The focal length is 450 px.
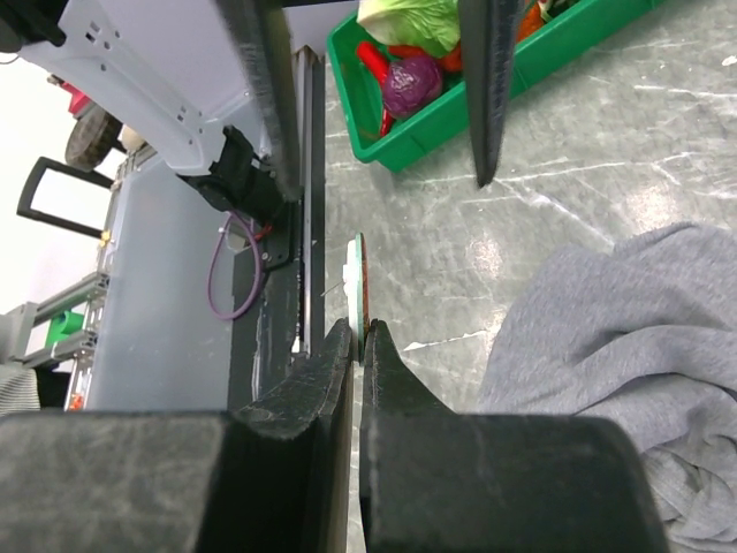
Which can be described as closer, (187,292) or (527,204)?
(527,204)

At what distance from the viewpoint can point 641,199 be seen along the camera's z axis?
37.2 cm

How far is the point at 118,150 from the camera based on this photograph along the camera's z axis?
67.09 inches

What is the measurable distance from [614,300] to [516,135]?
224 millimetres

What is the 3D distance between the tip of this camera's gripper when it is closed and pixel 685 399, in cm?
21.2

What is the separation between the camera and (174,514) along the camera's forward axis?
1.17 inches

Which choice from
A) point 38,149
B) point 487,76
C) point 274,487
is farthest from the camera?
point 38,149

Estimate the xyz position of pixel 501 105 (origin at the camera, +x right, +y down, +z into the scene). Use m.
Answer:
(0.035, -0.048, 0.128)

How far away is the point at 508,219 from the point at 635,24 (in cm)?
22.0

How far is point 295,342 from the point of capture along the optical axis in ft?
1.776

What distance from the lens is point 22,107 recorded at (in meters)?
2.025

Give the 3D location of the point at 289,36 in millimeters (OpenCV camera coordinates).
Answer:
(-29, -78, 148)

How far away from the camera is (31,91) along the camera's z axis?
2.067 metres

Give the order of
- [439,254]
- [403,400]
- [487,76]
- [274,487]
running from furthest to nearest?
[439,254] > [487,76] > [403,400] > [274,487]

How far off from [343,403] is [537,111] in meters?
0.450

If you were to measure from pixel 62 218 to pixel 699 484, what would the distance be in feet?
4.911

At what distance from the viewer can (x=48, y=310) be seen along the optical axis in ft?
3.114

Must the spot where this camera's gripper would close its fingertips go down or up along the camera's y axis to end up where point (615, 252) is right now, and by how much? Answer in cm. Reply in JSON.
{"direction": "up", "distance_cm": 3.6}

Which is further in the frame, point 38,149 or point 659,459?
point 38,149

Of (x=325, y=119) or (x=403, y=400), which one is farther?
(x=325, y=119)

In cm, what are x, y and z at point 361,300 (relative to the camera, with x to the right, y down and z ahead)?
(-0.5, 0.8, 13.3)

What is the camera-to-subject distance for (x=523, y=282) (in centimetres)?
40.7

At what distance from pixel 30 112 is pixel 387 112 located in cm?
224.3

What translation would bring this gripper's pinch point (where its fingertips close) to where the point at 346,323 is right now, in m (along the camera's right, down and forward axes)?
(-0.004, -0.003, -0.009)

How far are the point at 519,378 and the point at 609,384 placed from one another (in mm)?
73

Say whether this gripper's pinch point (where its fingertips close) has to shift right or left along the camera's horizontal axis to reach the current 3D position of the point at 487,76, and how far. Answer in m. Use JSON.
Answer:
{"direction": "right", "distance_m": 0.036}

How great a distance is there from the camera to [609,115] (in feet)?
1.350
